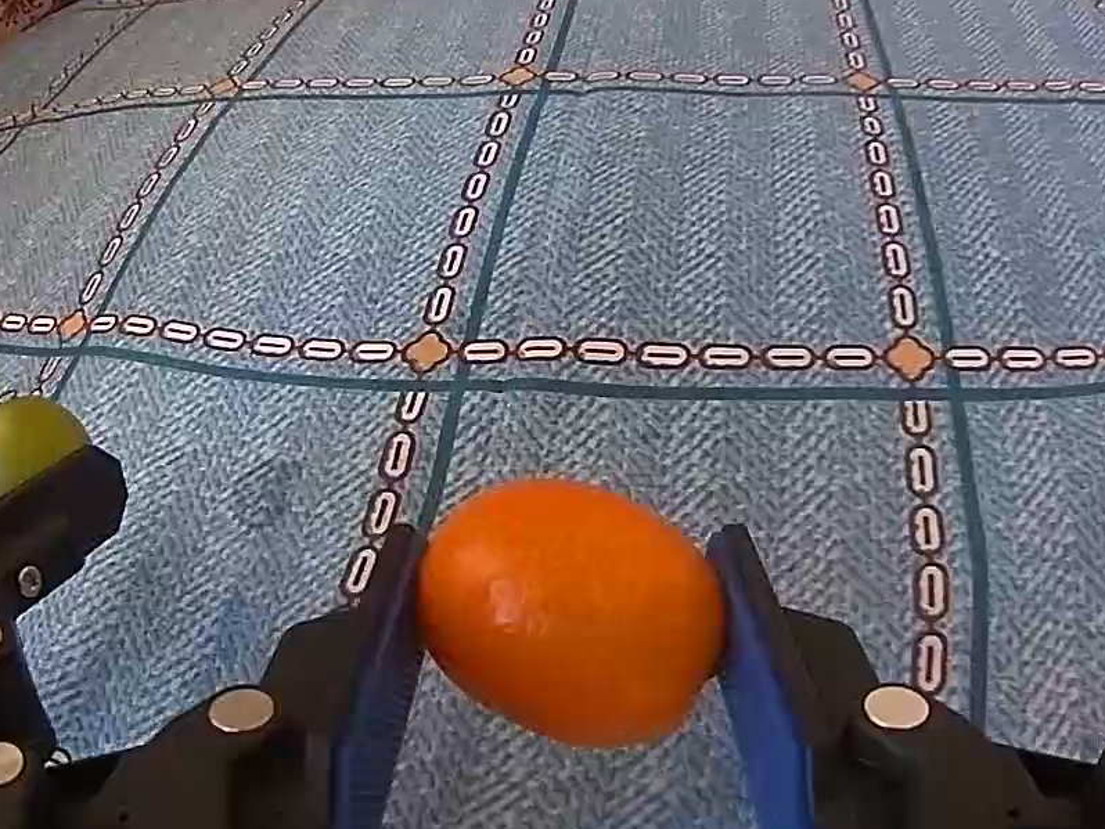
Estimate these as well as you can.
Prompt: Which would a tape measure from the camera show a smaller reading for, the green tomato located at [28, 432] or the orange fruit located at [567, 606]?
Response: the orange fruit

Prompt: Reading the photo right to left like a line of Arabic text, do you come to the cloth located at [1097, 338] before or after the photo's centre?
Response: before

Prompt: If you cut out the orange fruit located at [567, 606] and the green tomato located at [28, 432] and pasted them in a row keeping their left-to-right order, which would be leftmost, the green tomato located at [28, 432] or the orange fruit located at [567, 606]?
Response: the green tomato

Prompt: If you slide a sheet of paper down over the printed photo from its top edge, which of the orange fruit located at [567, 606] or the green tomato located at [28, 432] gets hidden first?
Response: the green tomato

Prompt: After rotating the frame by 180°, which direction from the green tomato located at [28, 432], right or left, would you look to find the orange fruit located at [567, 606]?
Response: left

